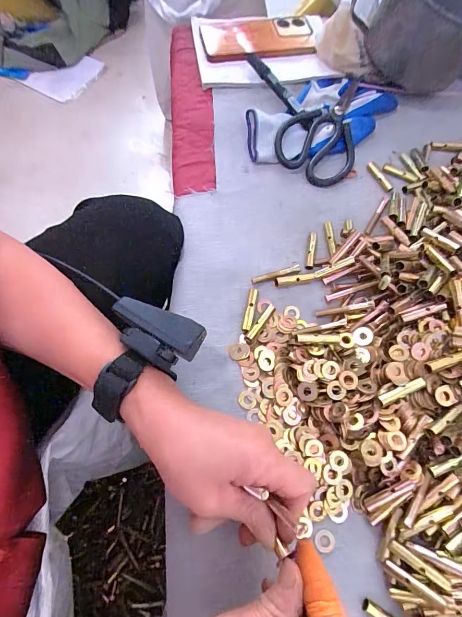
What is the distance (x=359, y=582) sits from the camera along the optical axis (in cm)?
27.7

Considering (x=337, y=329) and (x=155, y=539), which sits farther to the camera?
(x=155, y=539)

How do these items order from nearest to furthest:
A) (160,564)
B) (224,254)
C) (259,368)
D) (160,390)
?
1. (160,390)
2. (259,368)
3. (224,254)
4. (160,564)

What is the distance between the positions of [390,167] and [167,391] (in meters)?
0.370

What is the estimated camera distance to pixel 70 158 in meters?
0.959

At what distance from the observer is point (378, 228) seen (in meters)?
0.397

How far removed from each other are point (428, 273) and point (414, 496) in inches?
7.86

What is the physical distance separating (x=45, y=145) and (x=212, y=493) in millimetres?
1039

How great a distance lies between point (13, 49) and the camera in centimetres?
93.6

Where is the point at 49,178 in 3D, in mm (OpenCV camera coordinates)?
(-514, -369, 995)

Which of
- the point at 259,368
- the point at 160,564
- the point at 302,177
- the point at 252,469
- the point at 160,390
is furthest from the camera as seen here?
the point at 160,564

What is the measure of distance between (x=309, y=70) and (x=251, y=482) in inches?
19.48

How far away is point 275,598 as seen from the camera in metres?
0.214

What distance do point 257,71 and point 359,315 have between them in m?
0.352

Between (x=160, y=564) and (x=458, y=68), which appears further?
(x=160, y=564)

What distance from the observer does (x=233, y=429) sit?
0.248 m

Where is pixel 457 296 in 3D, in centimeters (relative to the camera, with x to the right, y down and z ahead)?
(20.4, -1.1, 31.6)

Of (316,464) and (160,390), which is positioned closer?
(160,390)

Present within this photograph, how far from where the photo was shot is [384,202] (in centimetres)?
40.6

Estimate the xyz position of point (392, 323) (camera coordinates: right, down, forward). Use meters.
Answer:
(0.155, 0.014, 0.336)

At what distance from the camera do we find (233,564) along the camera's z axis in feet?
0.904

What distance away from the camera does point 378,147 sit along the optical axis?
432 millimetres

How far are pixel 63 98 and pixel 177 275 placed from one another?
0.874 m
